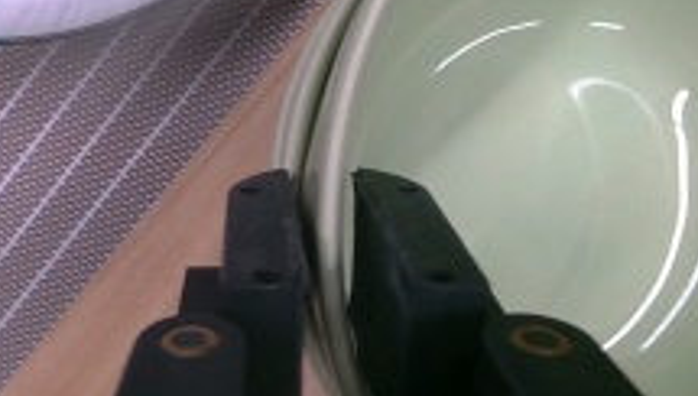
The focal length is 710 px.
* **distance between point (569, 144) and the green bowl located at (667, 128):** 2 cm.
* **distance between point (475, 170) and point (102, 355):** 12 cm.
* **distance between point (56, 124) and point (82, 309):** 6 cm.
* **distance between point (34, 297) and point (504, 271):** 13 cm.
